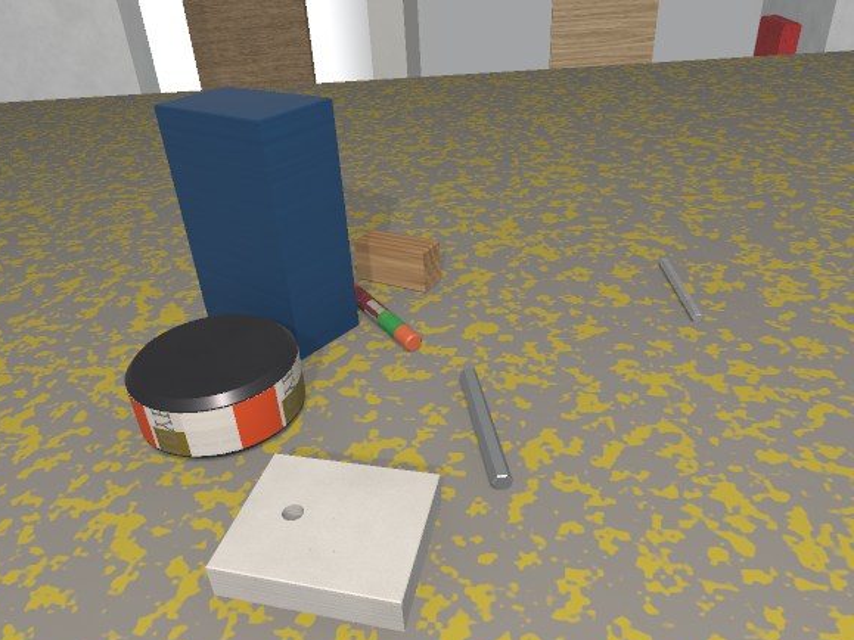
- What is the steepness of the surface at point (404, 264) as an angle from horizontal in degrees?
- Approximately 90°.
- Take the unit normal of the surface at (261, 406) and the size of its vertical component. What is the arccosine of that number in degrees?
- Approximately 90°.
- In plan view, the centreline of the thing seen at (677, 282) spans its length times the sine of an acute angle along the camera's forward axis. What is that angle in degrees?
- Approximately 88°.
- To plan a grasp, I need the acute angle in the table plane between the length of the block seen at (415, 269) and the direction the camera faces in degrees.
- Approximately 58°.
